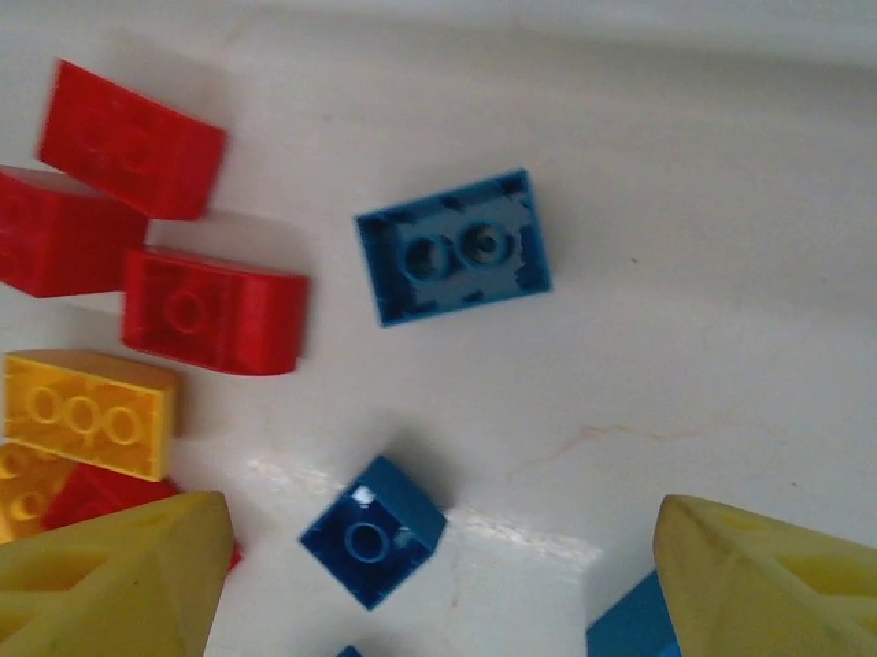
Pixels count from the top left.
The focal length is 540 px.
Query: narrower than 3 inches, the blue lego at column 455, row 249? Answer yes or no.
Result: Yes.
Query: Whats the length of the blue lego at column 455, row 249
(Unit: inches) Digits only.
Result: 1.8
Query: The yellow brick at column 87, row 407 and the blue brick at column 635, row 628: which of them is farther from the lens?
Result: yellow brick
